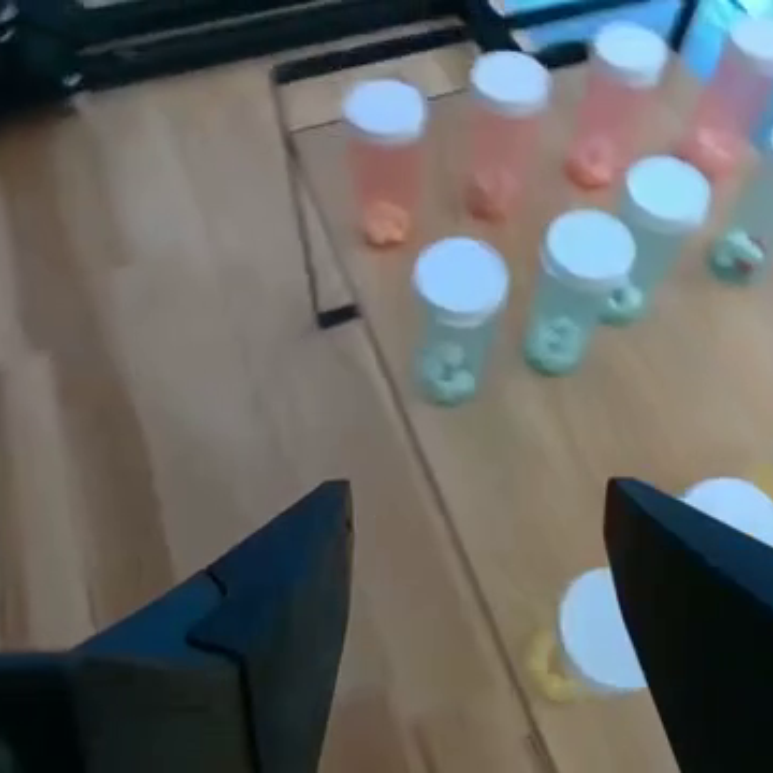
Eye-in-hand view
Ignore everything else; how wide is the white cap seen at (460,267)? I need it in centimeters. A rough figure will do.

3 centimetres

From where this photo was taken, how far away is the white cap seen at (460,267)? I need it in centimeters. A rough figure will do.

20 centimetres

